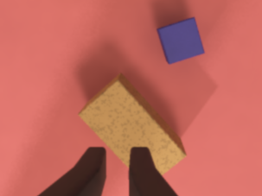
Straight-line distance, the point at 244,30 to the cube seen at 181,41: 6.5 cm.
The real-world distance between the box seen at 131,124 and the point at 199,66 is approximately 8.1 cm.
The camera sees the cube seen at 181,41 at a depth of 22.3 cm.
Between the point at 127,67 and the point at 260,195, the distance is 17.6 cm.
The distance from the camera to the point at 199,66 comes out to 25.6 cm.
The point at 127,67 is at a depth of 25.9 cm.
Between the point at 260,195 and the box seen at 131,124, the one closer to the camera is the box seen at 131,124.
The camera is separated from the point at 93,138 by 27.5 cm.
